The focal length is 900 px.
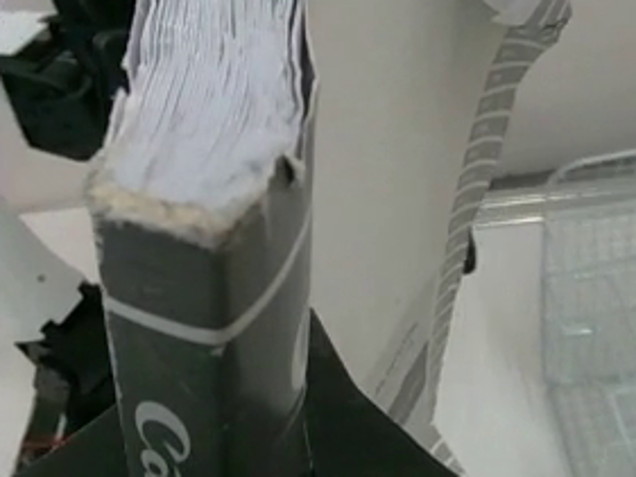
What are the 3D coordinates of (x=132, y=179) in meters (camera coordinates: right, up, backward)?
(-0.013, 0.004, -0.060)

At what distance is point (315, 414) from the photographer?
9.7 cm

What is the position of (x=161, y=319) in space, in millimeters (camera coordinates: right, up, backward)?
(-11, -6, -63)

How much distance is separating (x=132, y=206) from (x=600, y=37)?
37.03 inches

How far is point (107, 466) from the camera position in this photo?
0.274ft

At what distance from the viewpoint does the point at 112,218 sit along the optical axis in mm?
59

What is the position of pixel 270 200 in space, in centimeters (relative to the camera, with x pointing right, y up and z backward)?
(-0.3, 0.3, -6.0)

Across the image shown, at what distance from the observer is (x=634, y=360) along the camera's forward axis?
2.570ft

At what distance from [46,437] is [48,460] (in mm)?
790

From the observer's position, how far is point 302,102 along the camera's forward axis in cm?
6.8

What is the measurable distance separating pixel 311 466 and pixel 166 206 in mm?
36

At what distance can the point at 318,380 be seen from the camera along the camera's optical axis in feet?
0.353

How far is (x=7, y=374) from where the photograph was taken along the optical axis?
0.886 meters

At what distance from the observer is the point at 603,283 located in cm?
84.9

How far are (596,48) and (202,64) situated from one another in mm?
932

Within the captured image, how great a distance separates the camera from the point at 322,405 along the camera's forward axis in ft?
0.327

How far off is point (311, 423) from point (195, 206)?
1.67 inches
